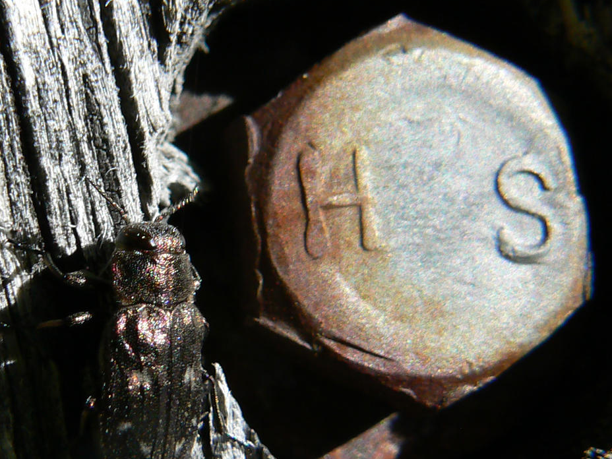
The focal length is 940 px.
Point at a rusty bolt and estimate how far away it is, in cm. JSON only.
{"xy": [415, 214], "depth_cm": 4.0}
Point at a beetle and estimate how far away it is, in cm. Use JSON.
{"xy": [148, 360], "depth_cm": 4.8}
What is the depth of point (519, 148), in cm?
4.1
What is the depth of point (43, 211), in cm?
4.0
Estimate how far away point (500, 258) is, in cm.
4.0
